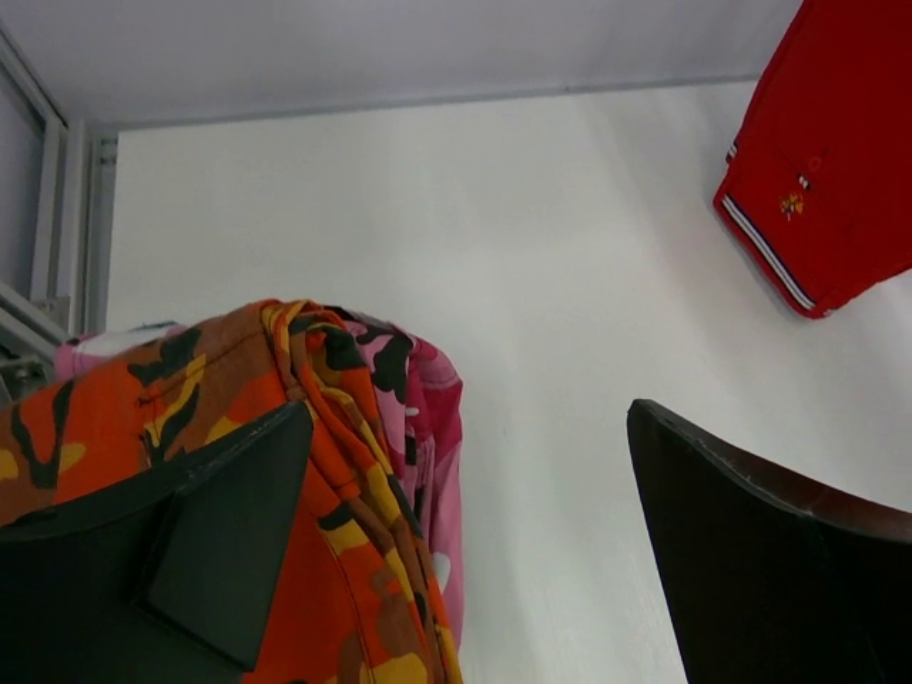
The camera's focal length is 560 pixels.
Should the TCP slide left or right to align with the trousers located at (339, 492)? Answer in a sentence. In this image, the trousers located at (339, 492) sits on the gripper's left.
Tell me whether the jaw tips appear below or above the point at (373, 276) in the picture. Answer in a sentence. In the picture, the jaw tips are below the point at (373, 276).
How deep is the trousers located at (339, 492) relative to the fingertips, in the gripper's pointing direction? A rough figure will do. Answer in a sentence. Along the tool axis, the trousers located at (339, 492) sits beyond the tool tip by 4 cm.
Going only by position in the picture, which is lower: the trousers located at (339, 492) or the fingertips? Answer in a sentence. In the picture, the trousers located at (339, 492) appears lower than the fingertips.
